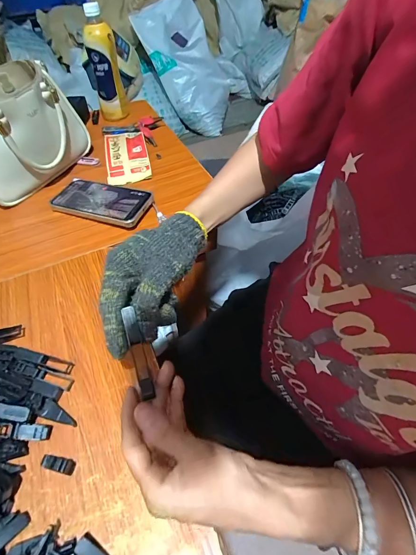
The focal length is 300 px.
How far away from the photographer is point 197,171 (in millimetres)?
545

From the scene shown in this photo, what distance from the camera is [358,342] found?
0.747 ft

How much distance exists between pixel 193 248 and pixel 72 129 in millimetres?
410

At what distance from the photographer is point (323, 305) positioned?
245mm

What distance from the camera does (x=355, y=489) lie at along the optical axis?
0.806ft

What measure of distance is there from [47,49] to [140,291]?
1.876 metres

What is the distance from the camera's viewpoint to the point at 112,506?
10.22 inches

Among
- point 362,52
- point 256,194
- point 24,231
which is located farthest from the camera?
point 24,231

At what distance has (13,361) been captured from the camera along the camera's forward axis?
31.6 centimetres

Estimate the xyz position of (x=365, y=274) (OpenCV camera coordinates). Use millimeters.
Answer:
(99, -3, 207)

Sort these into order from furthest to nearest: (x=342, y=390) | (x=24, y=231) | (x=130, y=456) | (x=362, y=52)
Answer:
(x=24, y=231) > (x=342, y=390) > (x=130, y=456) > (x=362, y=52)

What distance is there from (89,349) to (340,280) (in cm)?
26.6

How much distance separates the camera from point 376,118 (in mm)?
194

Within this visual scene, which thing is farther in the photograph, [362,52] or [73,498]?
[73,498]

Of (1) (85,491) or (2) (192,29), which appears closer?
(1) (85,491)

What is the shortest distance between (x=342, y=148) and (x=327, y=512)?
0.254 m

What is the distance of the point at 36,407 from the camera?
292mm

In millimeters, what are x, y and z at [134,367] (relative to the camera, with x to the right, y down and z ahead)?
(-81, 95, 328)

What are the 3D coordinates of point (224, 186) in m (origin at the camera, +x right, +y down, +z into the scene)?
(0.016, -0.101, 0.332)

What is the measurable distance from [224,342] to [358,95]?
0.324 meters

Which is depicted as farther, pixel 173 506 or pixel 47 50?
pixel 47 50

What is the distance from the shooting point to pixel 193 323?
751 mm

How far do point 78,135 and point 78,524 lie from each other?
0.575 metres
